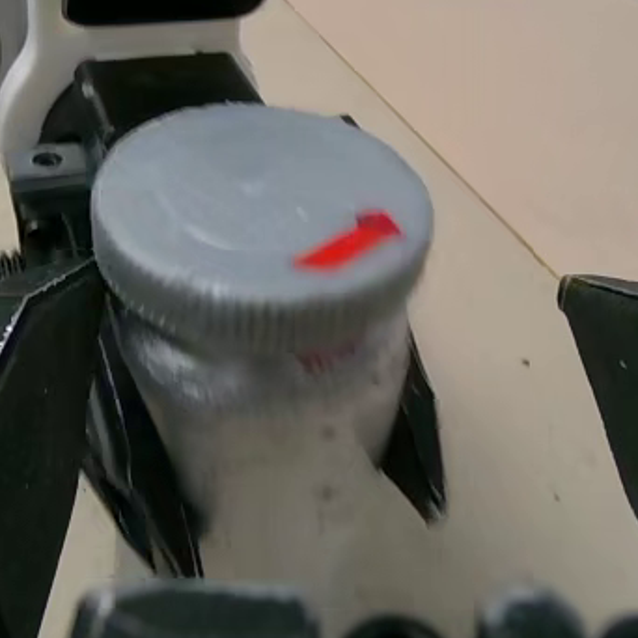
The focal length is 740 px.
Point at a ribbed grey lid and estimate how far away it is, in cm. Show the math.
Position in the image: (260, 228)
Endpoints: (91, 203), (425, 252)
Size in the image = sqrt((425 - 91)**2 + (252 - 203)**2) = 338 px
Physical size ~ 4.4 cm
Distance = focal length * physical size / size in the image = 740 * 4.4 / 338 = 9.6 cm
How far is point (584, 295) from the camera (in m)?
0.096
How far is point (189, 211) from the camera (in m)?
0.095
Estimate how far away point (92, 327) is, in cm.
9.2
